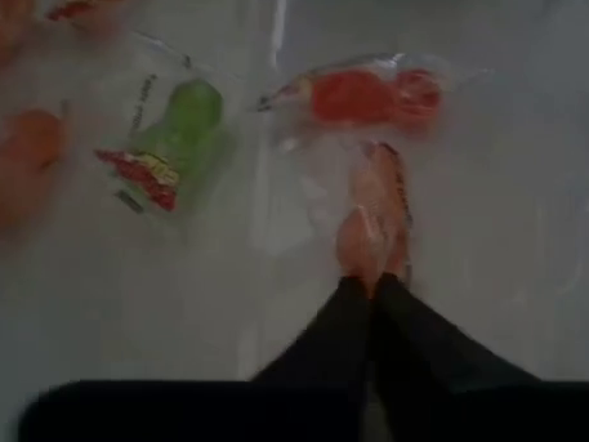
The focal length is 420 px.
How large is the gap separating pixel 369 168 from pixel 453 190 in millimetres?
27

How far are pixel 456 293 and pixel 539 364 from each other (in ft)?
0.084

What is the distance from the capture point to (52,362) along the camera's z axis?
0.385 ft

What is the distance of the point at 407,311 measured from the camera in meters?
0.082

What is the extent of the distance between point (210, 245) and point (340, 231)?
0.130 ft

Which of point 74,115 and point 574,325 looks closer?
point 574,325

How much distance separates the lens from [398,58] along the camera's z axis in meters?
0.161

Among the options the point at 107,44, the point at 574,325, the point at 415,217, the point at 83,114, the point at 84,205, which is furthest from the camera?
the point at 107,44

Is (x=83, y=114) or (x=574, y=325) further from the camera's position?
(x=83, y=114)

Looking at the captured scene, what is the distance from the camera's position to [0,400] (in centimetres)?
11.4

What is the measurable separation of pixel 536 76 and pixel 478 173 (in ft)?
0.170

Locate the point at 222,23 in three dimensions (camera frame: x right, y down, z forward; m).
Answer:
(-0.031, -0.087, 0.188)

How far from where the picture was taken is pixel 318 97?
0.145 metres

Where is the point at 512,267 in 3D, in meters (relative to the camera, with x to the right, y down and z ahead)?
(0.060, 0.013, 0.110)

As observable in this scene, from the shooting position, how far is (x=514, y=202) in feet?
0.396

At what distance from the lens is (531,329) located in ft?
0.332

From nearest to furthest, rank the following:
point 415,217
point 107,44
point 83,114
point 415,217, point 83,114, point 107,44

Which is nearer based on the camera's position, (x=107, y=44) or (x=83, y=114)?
(x=83, y=114)

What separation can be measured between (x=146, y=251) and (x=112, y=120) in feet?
0.203

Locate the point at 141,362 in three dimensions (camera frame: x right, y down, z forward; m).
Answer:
(-0.040, 0.037, 0.113)

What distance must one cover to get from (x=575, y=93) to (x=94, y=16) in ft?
0.653

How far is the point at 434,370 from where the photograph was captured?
59mm

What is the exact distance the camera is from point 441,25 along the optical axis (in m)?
0.168
